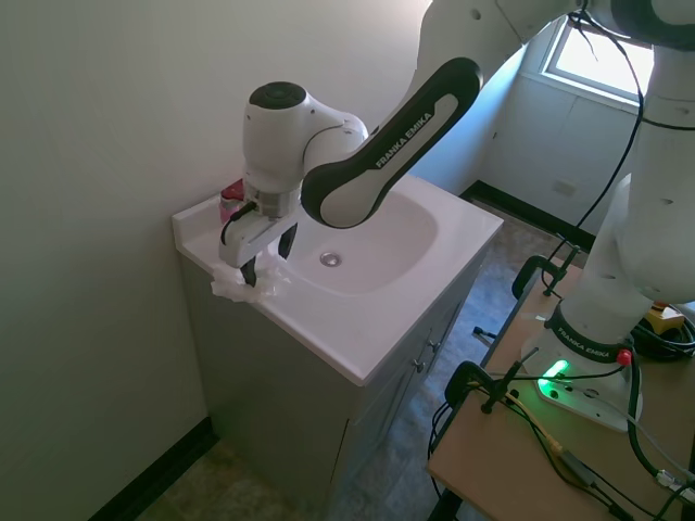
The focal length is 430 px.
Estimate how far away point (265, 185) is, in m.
0.599
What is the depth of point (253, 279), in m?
0.745
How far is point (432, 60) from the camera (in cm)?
46.2
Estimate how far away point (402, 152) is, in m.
0.496
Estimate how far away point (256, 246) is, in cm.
67.3
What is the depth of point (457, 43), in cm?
45.3
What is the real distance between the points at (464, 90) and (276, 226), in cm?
35.6
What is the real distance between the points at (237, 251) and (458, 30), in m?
0.402
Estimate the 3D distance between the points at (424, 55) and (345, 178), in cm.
15.8
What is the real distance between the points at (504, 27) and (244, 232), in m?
0.410
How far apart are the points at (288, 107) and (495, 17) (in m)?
0.248
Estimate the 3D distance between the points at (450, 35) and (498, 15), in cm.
5.1
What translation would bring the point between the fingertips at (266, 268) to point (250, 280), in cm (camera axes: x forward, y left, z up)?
-4.2, 2.1, -2.0
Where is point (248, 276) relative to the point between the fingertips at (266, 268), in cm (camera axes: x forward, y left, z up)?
-5.0, 2.2, -1.2
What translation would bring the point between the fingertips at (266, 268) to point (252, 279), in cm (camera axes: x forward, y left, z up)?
-5.2, 1.5, -1.8
